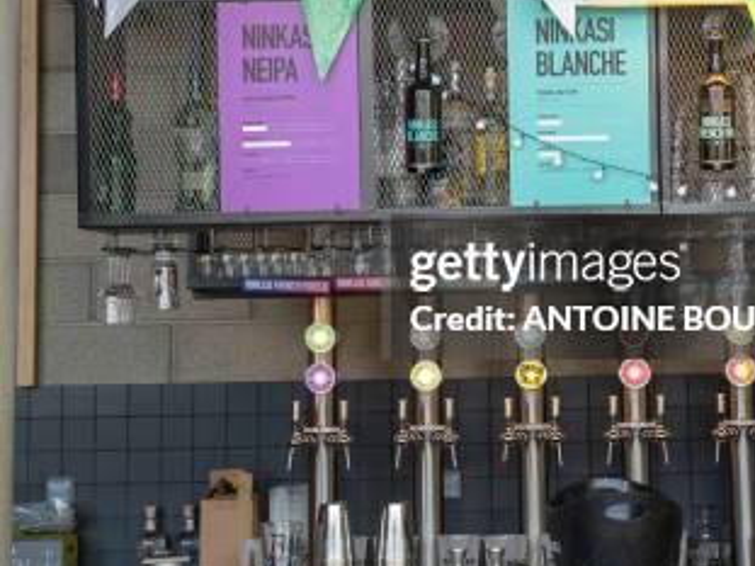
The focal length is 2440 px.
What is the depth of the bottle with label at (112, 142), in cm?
562.1
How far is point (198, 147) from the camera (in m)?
5.65
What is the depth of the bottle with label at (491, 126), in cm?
566.8
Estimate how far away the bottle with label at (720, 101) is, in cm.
564.5
